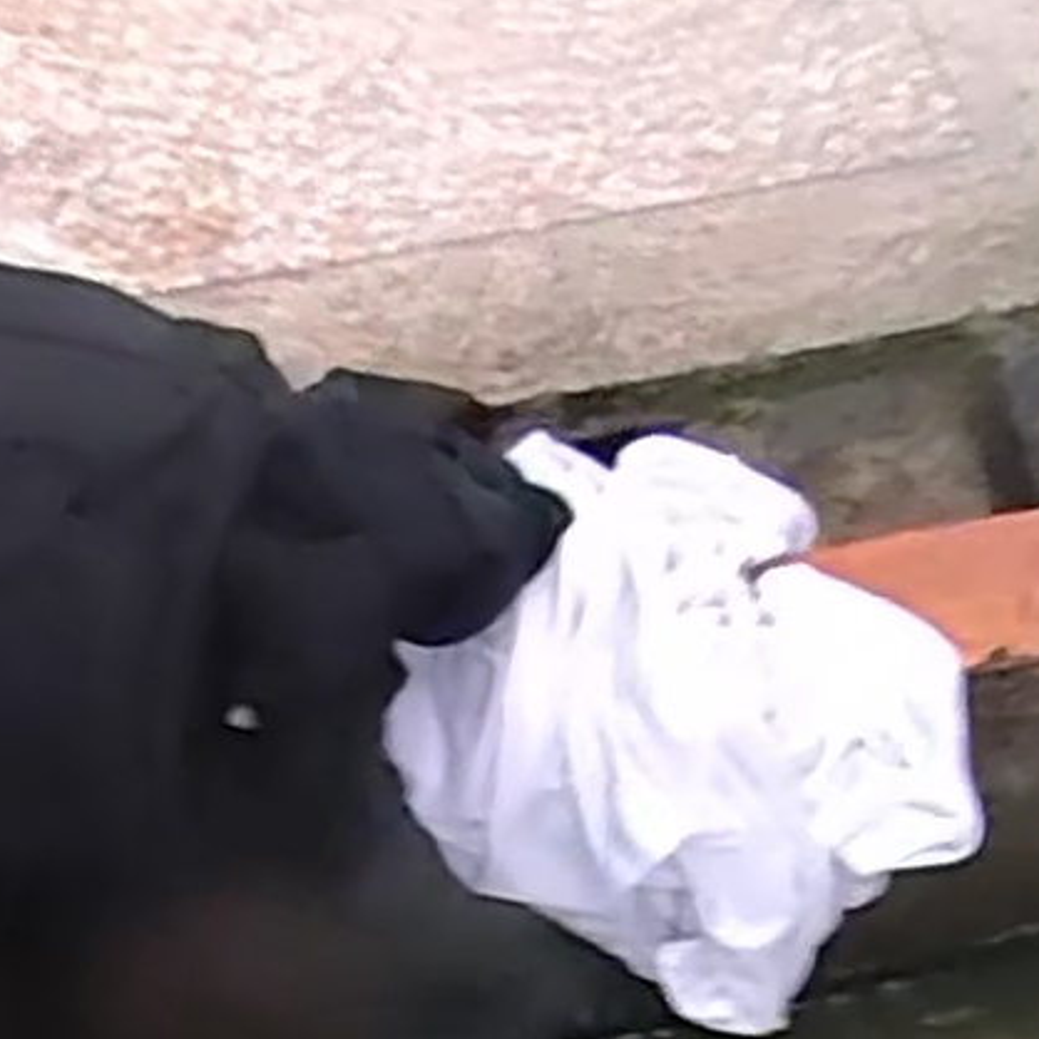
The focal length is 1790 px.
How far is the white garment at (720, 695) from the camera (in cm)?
54.9
